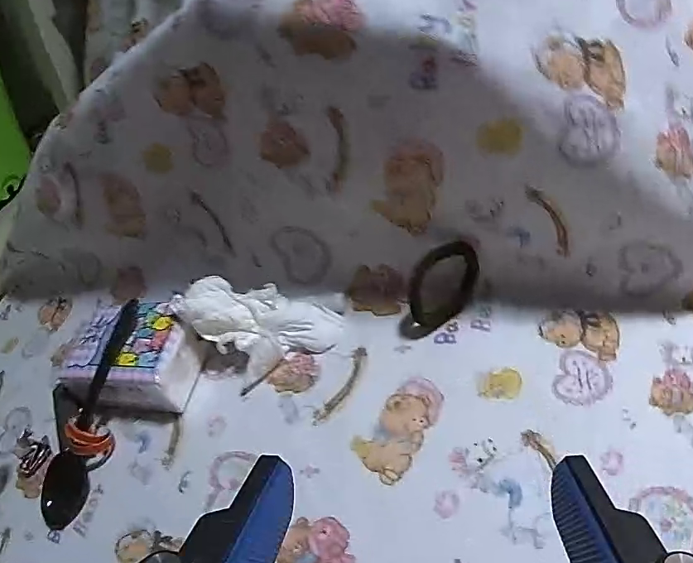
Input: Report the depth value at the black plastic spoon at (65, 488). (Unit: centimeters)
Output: 19.9
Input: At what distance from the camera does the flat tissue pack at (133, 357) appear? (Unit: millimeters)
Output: 223
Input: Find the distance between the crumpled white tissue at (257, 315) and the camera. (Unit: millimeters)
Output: 237
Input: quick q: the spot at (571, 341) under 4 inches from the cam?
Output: no
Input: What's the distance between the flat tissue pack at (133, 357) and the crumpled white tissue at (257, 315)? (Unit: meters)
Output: 0.063
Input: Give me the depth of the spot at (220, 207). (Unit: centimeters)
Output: 25.3
